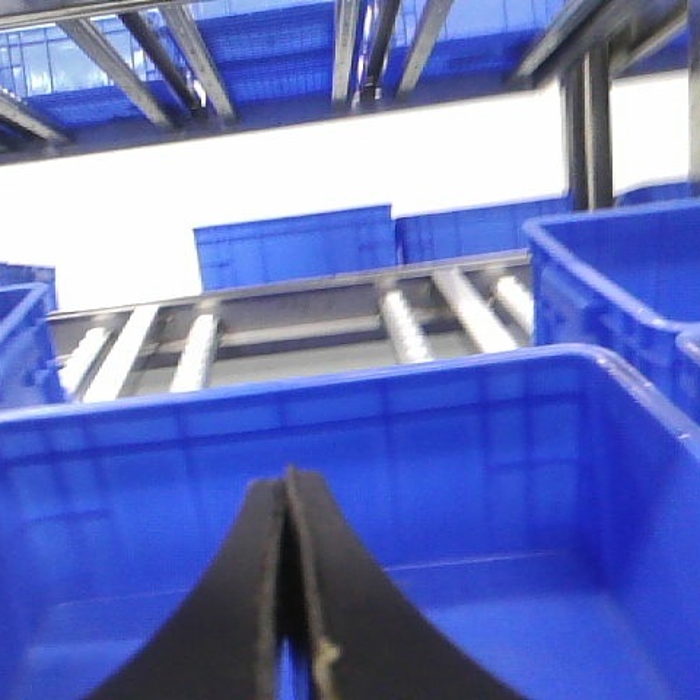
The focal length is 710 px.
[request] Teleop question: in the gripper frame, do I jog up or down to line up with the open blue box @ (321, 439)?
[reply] down
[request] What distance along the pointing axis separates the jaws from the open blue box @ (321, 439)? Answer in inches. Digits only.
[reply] 12.6
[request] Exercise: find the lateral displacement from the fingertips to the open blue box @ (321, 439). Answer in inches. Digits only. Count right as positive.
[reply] +1.2
